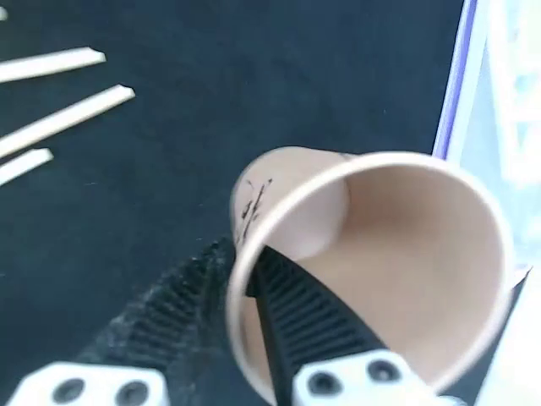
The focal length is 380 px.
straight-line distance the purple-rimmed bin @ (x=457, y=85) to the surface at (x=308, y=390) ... 24 centimeters
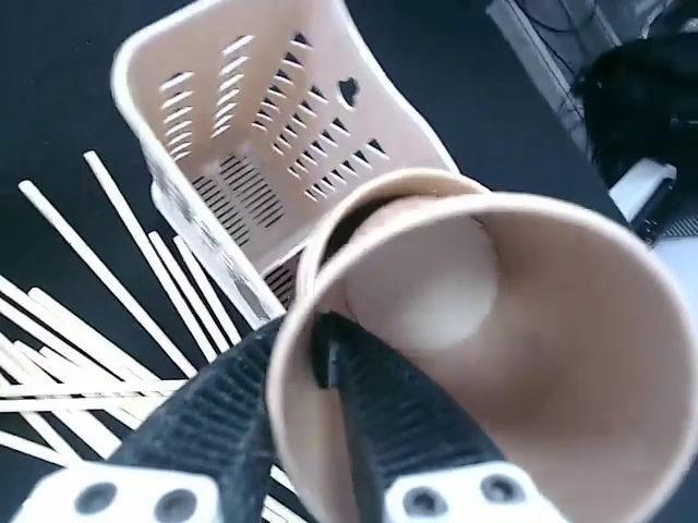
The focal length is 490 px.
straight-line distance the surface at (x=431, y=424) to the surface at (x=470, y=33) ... 33 centimeters
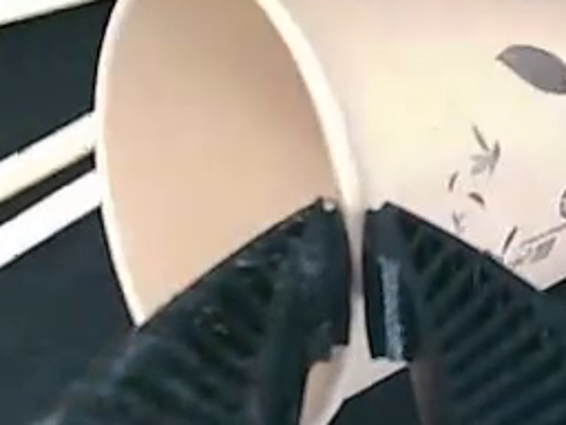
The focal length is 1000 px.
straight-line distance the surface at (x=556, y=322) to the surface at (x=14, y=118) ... 12 centimeters
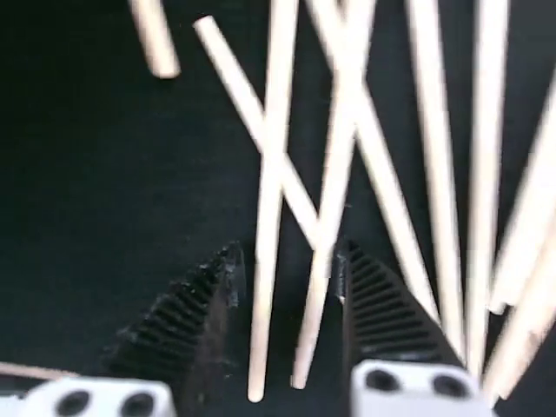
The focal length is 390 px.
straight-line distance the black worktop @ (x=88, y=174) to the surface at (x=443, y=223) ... 11 centimeters
